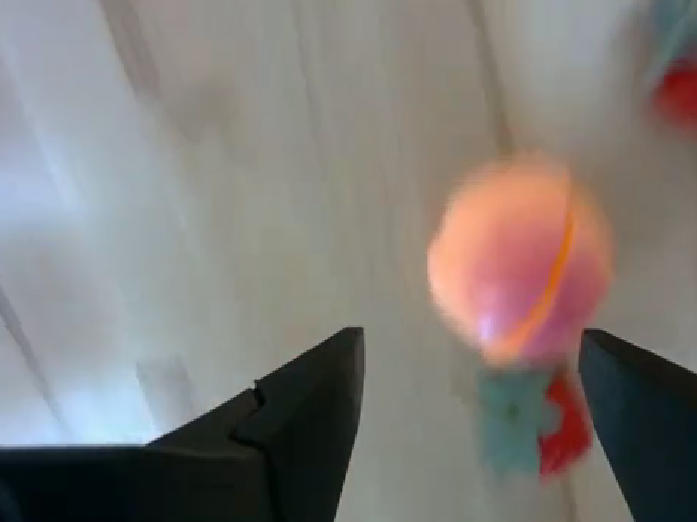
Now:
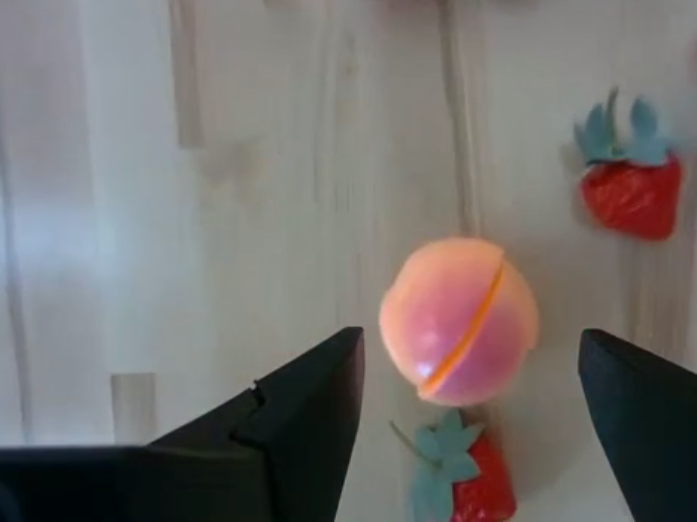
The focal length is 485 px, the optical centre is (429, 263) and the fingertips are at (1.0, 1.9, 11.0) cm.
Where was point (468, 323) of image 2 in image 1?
[537, 279]
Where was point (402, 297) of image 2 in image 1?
[452, 249]
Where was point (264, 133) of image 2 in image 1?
[238, 69]
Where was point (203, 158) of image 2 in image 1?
[172, 112]
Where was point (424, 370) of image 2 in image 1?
[488, 329]
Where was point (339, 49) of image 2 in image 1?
out of view
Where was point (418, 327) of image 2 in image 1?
[475, 282]
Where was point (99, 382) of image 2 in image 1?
[121, 369]
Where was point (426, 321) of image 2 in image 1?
[483, 276]
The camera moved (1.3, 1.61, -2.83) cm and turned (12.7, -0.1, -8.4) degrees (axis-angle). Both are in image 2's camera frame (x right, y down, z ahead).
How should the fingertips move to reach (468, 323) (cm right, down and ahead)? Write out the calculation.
In image 1: (537, 279)
Lens distortion: small
With the camera's turn undone = (537, 279) rotated by (-12.7, 0.1, 8.4) degrees = (530, 405)
Disparity in y = 405 - 323 = 82 px
Pixels from centre = 405 - 263 = 142 px
Depth = (focal length * move down - pixels from centre * move ahead) / disparity = (485 * 1.61 - 142 * (-2.83)) / 82 = (780.85 - (-401.86)) / 82 = 1182.71 / 82 = 14.4 cm
Right of the camera = (x - centre x) * depth / focal length = (468 - 429) * 14.4 / 485 = 1.2 cm
Down from the camera = (y - centre y) * depth / focal length = (323 - 263) * 14.4 / 485 = 1.8 cm
From the fingertips = (right, down, depth) - fingertips = (1.2, 1.8, 14.4) - (1.0, 1.9, 11.0) = (0.2, -0.1, 3.4) cm
Between the fingers? no
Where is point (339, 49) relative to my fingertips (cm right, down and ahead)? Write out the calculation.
In image 1: out of view, so can't triangulate
Depth ≈ 19.7 cm
Right of the camera = (x - centre x) * depth / focal length = (339 - 429) * 19.7 / 485 = -3.7 cm
Down from the camera = (y - centre y) * depth / focal length = (49 - 263) * 19.7 / 485 = -8.7 cm
From the fingertips = (right, down, depth) - fingertips = (-3.7, -8.7, 19.7) - (1.0, 1.9, 11.0) = (-4.7, -10.6, 8.7) cm
Between the fingers? no
